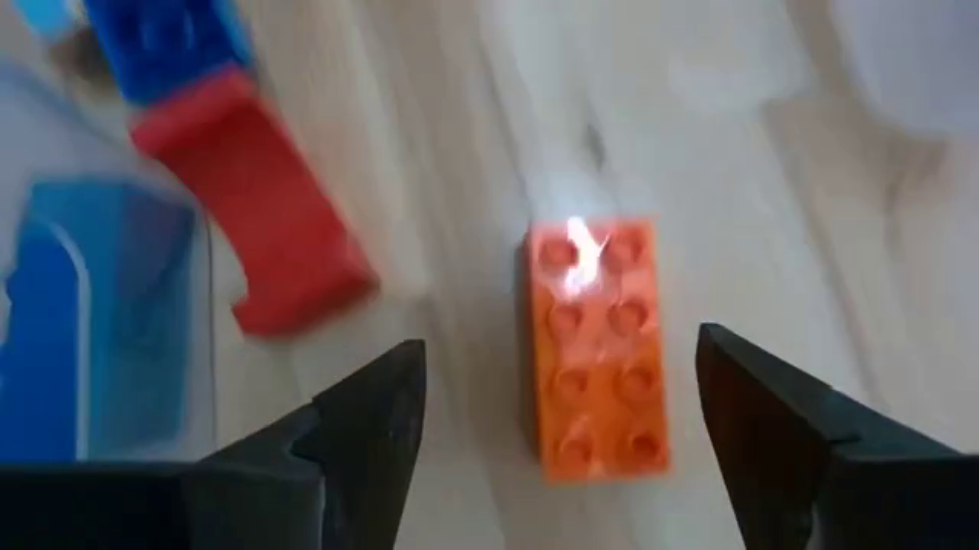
how big is the orange brick at (597, 344) lengthwise
(in mm)
60 millimeters

Do you know how wide the orange brick at (597, 344) is in mm?
31 millimeters

I'd like the distance from the camera to the orange brick at (597, 344). (in mm)
119 millimeters

Please compute the straight-line distance between the blue brick at (155, 38) and the orange brick at (597, 344). (in mm)
139 millimeters

Estimate depth: the red block. (in mm)
128 millimeters

